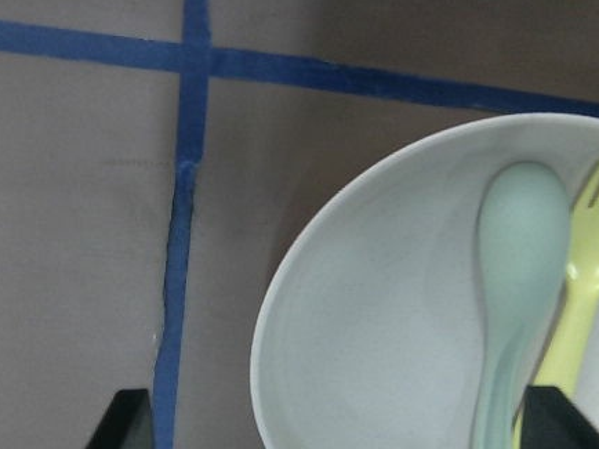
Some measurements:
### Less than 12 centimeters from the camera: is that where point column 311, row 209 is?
no

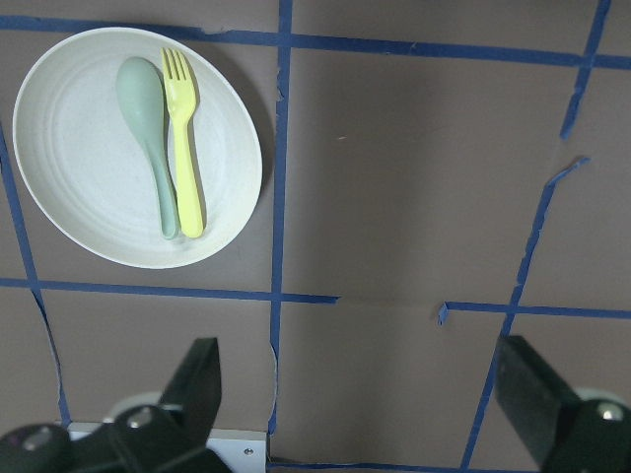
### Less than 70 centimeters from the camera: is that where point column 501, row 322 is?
yes

